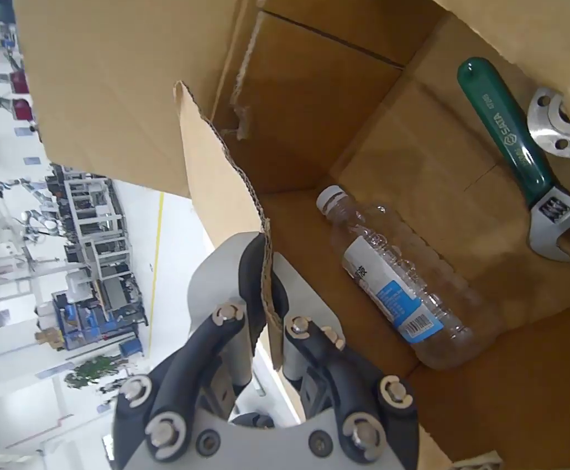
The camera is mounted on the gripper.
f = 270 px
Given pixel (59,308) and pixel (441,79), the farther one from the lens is pixel (59,308).
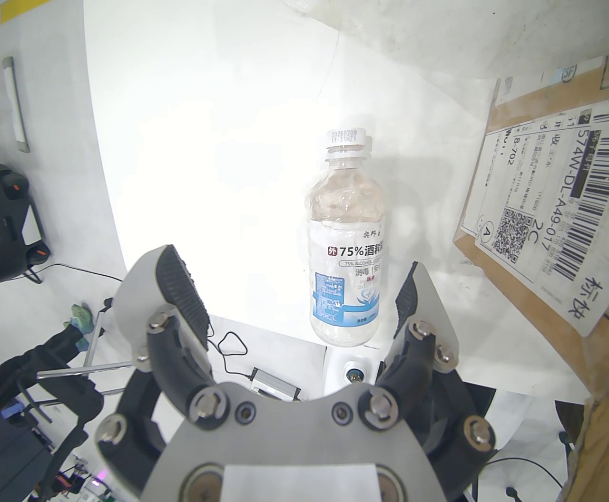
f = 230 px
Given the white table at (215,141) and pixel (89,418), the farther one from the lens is pixel (89,418).
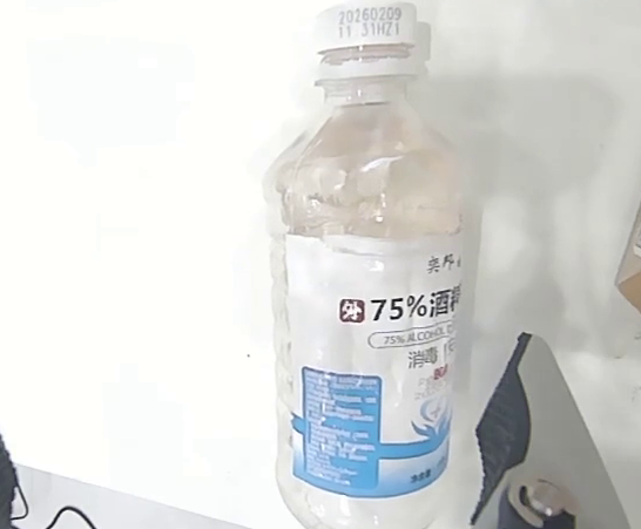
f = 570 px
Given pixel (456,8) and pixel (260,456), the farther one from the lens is pixel (260,456).
